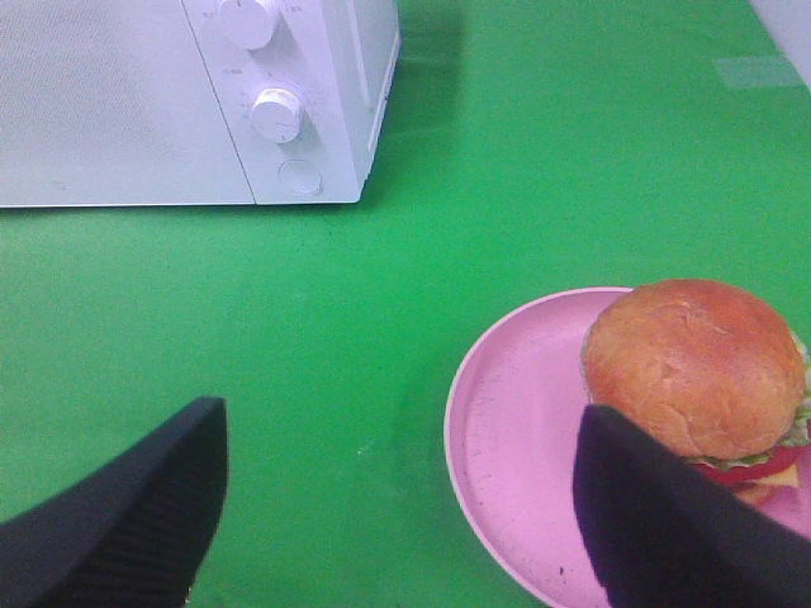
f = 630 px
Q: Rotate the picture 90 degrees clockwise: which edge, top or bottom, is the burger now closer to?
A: bottom
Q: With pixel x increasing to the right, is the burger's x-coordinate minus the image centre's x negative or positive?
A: positive
